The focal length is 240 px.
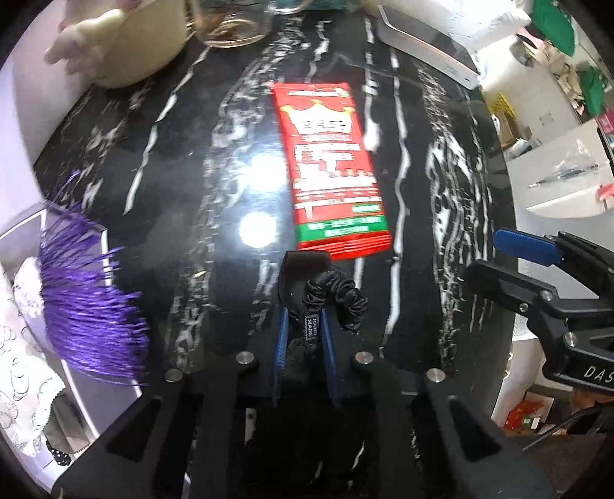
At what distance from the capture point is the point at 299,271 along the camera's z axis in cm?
11.9

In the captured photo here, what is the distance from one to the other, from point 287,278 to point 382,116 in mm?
149

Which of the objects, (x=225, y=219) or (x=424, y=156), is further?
(x=424, y=156)

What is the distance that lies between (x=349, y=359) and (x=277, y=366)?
0.086ft

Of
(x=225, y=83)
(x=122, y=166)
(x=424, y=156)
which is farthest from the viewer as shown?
(x=424, y=156)

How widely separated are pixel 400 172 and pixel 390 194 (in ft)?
0.075

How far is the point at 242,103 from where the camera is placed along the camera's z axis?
14.0 cm

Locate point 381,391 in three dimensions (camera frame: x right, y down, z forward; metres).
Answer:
(0.024, 0.044, 0.061)

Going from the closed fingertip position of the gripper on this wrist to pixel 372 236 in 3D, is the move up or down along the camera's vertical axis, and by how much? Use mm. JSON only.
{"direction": "up", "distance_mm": 42}

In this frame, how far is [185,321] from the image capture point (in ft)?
0.383

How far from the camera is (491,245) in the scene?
0.173 metres

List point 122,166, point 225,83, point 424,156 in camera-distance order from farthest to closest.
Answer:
point 424,156 > point 225,83 > point 122,166

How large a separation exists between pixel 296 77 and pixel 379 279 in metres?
0.166

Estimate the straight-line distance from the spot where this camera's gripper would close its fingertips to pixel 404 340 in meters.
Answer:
0.074

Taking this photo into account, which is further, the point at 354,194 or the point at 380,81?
the point at 380,81

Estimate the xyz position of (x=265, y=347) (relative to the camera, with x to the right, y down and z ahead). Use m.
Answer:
(-0.016, 0.039, 0.087)

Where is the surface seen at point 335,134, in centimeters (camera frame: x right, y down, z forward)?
(2.0, -7.6, 14.2)

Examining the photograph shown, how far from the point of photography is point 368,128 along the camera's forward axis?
15.7 cm

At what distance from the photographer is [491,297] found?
8.8cm

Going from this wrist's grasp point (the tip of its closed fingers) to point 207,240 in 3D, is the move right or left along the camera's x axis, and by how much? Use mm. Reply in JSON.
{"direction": "left", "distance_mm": 55}

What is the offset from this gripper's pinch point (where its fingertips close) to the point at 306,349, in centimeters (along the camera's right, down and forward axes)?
(0.1, 1.5, -2.1)

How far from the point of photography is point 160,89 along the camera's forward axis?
12.9 centimetres

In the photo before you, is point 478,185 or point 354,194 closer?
point 354,194

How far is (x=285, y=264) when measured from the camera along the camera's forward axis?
4.64 inches

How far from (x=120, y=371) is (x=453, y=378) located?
0.226 meters

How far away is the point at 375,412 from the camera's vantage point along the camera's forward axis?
53 millimetres

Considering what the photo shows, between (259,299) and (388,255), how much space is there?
8.5cm
